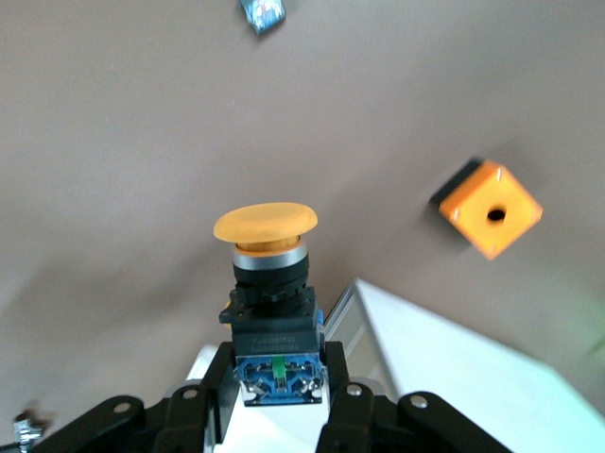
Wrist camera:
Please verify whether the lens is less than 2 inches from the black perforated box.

I don't see any black perforated box in this image.

